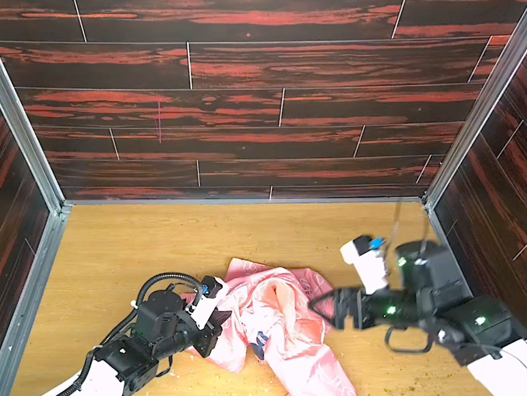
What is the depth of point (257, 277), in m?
0.851
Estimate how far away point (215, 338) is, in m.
0.703
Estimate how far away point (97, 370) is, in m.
0.567
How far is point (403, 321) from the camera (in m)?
0.566
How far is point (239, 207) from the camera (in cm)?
121.8
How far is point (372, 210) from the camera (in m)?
1.202
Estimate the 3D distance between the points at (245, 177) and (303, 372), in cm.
61.4
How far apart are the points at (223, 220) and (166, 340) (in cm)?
59.9
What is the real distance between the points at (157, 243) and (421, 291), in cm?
76.1
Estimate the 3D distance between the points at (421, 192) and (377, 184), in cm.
17.8
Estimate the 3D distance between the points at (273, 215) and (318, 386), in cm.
56.9
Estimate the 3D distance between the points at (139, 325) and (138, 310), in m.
0.025
